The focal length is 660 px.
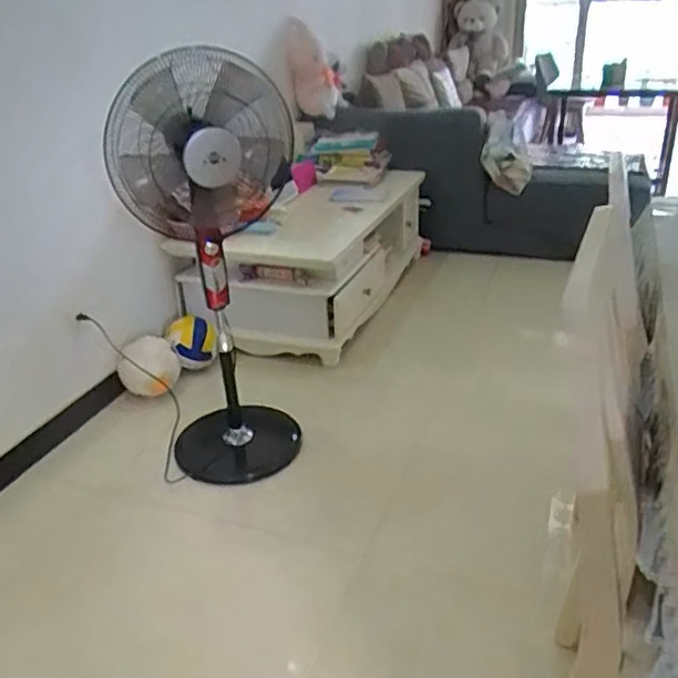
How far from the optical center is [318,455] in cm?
208.6

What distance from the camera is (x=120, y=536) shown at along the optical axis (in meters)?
1.70

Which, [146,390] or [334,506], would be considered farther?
[146,390]

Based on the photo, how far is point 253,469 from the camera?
1967 mm

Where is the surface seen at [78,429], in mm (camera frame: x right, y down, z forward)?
(-812, 281, 2045)

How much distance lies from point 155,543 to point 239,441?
40.4cm

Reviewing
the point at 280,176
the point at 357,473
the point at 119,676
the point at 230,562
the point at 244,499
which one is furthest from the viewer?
the point at 280,176

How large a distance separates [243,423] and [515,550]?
0.86m

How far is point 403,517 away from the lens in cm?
187.7

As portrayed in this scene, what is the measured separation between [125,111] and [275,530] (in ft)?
3.62

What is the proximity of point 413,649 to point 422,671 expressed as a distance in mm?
60

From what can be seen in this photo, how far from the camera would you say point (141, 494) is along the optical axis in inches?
71.65

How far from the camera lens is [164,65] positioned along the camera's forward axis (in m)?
1.48

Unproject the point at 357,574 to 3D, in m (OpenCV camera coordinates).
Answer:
(0.046, 0.587, 1.639)

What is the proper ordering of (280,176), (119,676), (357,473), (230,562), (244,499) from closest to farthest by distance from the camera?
(119,676) → (230,562) → (244,499) → (357,473) → (280,176)

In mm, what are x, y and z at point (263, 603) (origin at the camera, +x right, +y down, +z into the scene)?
(-182, 634, 1577)

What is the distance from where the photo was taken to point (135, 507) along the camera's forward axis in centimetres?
177.3

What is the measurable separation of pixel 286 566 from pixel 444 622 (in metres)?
0.41

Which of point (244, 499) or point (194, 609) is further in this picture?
point (244, 499)

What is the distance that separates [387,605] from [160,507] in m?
0.66

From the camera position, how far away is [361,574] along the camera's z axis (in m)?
1.64

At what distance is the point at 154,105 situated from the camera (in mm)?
1507
